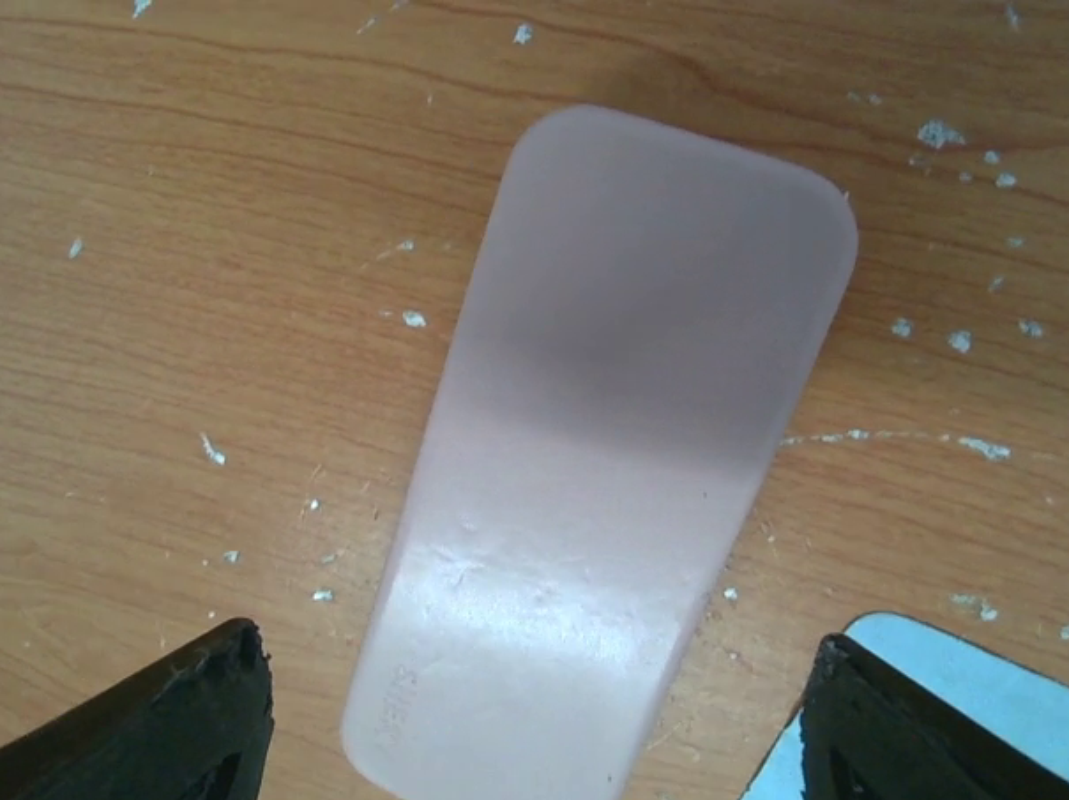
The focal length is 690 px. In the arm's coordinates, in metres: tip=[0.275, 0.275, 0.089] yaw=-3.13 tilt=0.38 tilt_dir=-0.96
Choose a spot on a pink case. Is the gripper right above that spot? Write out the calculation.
Pink case: at (661, 274)
Going straight down, the gripper lands at: (593, 539)
Offset right in the image ≈ 0.013 m
Offset up in the image ≈ 0.053 m
Image right, in the arm's axes = (cos(yaw), sin(yaw)) = (cos(-3.13), sin(-3.13)) = (-1.000, -0.012)
Image up, in the arm's axes = (-sin(yaw), cos(yaw)) = (0.012, -1.000)
Move = offset right × image right + offset up × image up = 0.013 × (-1.000, -0.012) + 0.053 × (0.012, -1.000) = (-0.012, -0.053) m
Goal = tip + move = (0.275, 0.275) + (-0.012, -0.053) = (0.263, 0.222) m
Distance to move = √((-0.012)² + (-0.053)²) = 0.054 m
Lined up (within 0.02 m)? 0.054 ≥ 0.02, so no
